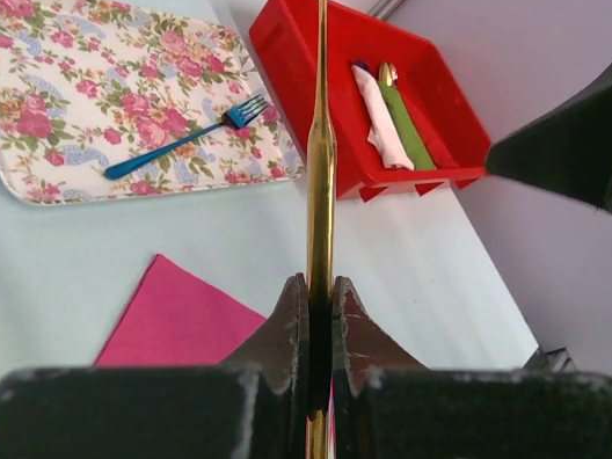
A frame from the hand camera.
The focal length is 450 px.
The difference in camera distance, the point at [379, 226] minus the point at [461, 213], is -7.1 in.
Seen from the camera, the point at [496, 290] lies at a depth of 28.5 in.
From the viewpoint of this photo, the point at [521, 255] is 31.7 in away.
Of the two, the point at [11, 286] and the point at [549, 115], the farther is the point at [11, 286].
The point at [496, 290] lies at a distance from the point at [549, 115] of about 22.7 in.
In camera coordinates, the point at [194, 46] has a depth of 20.3 in.
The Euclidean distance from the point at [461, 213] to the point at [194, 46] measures 19.8 in.
